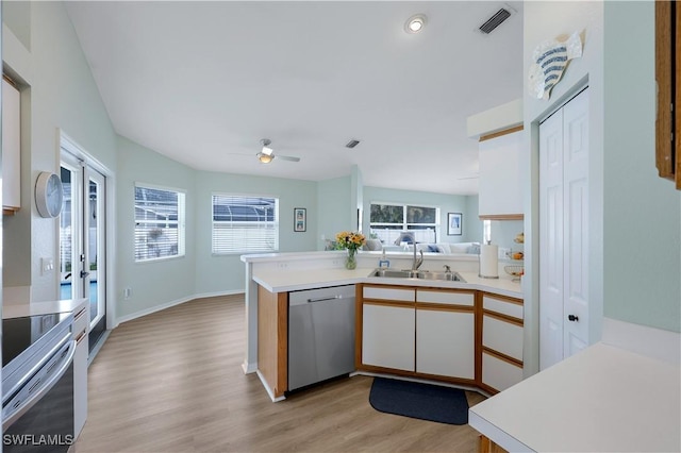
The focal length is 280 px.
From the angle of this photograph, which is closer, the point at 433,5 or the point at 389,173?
the point at 433,5

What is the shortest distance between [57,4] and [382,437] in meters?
3.74

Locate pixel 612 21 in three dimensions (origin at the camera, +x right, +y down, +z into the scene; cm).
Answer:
(95, -72, 100)

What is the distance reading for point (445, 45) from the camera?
2406 millimetres

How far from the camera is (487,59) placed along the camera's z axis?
2.56 m

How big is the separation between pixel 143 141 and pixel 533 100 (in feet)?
15.4

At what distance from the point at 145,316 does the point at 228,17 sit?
13.2 ft

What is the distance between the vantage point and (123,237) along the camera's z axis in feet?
12.9

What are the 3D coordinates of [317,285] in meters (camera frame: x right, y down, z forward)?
(-0.19, 0.48, 2.32)

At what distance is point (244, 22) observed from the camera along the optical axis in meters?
2.14

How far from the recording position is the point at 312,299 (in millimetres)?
2289

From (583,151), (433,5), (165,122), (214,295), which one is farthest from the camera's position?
(214,295)

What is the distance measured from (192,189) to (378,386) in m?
4.75

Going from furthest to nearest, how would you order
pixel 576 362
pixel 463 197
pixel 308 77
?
pixel 463 197 > pixel 308 77 > pixel 576 362

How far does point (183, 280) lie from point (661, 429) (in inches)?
222

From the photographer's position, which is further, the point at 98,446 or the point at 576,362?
the point at 98,446

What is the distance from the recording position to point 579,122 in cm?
145

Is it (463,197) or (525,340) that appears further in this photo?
(463,197)

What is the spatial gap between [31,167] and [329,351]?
238cm

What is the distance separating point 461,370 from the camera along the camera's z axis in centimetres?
231

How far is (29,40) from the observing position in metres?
1.75

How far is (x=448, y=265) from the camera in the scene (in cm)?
292

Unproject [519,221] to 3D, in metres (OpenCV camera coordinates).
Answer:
(1.69, -0.05, 2.68)
